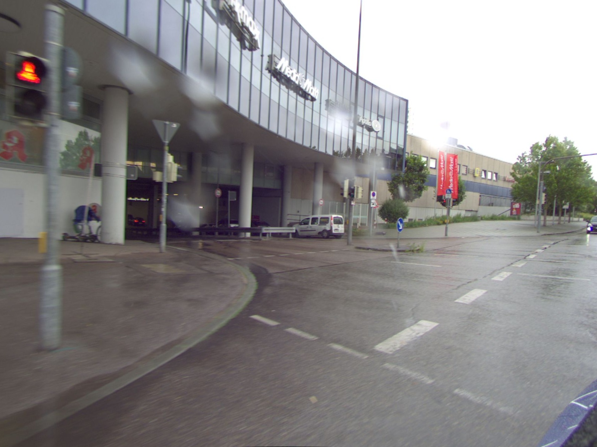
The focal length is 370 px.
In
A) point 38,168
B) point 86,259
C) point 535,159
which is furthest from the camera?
point 535,159

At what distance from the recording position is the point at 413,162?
4008 centimetres

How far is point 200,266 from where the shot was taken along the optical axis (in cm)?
881

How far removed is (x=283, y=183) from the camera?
36044mm

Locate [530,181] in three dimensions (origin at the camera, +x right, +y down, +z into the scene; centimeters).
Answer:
(2453, -432, 4001)

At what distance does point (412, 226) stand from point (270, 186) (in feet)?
44.5

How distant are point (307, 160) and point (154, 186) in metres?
16.2

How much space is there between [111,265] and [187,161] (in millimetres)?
23352

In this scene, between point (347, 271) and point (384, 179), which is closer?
point (347, 271)

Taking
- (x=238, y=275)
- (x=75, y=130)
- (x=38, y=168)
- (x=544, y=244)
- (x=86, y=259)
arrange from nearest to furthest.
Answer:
(x=238, y=275) → (x=86, y=259) → (x=38, y=168) → (x=75, y=130) → (x=544, y=244)

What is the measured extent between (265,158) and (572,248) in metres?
22.4

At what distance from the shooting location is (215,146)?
26387 millimetres

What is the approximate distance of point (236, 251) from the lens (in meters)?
13.5

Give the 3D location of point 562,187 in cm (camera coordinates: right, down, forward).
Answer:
(2750, -367, 3959)

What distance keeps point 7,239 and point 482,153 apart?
67139mm

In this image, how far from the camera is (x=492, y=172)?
67785 mm

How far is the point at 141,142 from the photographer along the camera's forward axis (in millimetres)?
26005

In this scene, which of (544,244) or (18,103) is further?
(544,244)

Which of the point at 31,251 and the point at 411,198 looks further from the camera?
the point at 411,198

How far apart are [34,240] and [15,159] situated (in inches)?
106

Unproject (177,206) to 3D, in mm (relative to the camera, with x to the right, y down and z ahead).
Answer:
(-21758, -2992, 65673)

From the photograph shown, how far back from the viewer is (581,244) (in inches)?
741

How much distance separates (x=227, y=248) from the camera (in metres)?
14.9
